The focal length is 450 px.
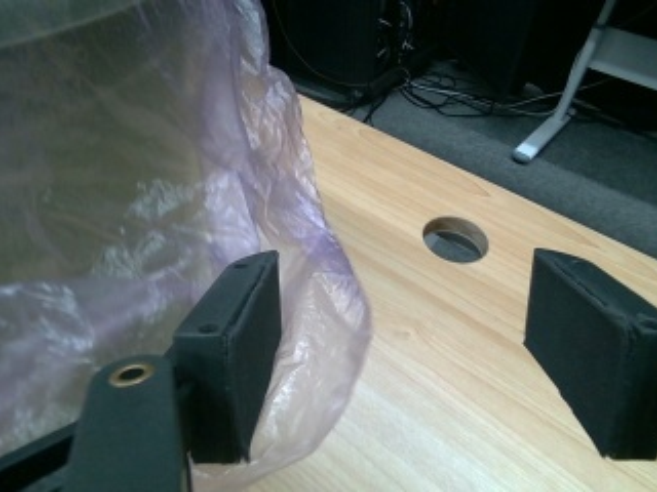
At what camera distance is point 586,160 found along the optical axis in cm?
157.6

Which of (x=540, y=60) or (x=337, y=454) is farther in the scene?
(x=540, y=60)

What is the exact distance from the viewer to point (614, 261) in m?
0.318

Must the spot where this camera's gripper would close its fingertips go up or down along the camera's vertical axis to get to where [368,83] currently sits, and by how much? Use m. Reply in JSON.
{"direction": "up", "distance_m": 0.620}

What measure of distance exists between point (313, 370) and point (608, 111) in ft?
6.699

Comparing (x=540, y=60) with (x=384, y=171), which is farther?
(x=540, y=60)

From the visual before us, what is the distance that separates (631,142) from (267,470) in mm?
1985

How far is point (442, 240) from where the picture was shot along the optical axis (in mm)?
345

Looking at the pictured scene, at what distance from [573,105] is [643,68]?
32.2 cm

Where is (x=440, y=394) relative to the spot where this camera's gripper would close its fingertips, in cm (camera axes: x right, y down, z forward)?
(4.4, 7.5, 13.0)

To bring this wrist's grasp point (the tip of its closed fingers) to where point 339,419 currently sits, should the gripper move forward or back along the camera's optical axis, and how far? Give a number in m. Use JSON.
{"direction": "forward", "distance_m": 0.120}

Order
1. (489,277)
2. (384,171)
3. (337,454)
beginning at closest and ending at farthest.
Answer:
(337,454) → (489,277) → (384,171)

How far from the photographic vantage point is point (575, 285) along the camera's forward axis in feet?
0.259

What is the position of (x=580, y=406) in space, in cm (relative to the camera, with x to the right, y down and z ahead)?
(4.6, 2.9, 7.8)

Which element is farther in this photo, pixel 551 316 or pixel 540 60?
pixel 540 60

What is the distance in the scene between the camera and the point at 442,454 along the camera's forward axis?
8.64 inches

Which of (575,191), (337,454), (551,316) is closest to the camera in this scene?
(551,316)

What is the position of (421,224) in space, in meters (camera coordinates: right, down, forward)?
(0.072, -0.016, 0.336)

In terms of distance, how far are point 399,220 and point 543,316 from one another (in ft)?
0.826

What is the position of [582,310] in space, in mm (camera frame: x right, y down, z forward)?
(45, 12, 76)

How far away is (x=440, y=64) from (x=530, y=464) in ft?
6.880

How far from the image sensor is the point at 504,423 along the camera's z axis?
0.230m

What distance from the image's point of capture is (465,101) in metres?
1.826

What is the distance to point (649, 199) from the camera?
56.30 inches

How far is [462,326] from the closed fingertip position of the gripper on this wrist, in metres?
0.180

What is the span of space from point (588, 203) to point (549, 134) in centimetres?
36.0

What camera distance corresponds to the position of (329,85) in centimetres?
171.2
